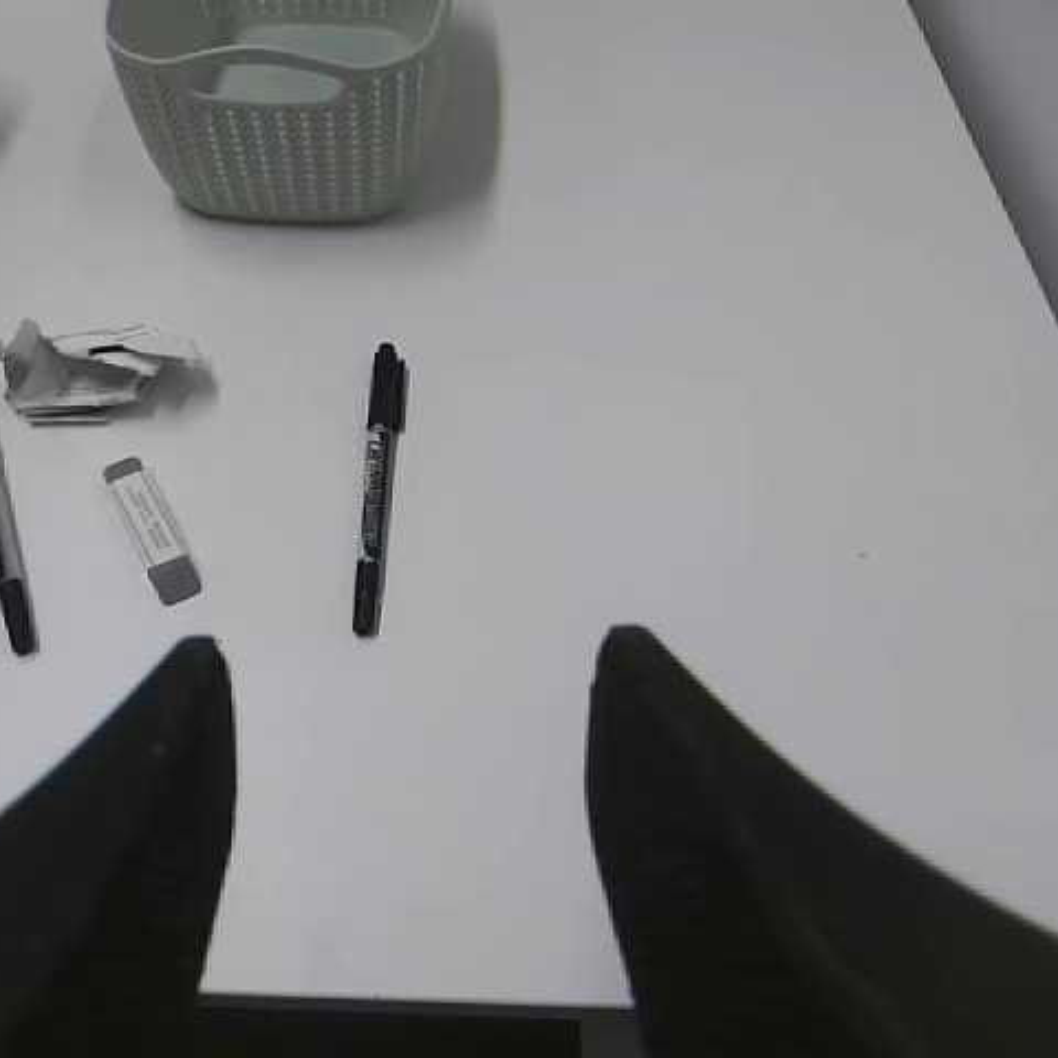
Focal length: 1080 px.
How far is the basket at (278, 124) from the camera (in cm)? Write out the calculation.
Physical size ≈ 13.2 cm
Opposite edges: (131, 112), (433, 112)
Size in pixels = 433 - 131 = 302 px
Distance = focal length * physical size / size in pixels = 1080 * 13.2 / 302 = 47.2 cm
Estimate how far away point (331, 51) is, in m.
0.610
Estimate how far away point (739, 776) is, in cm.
8.8
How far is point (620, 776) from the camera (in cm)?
10.7
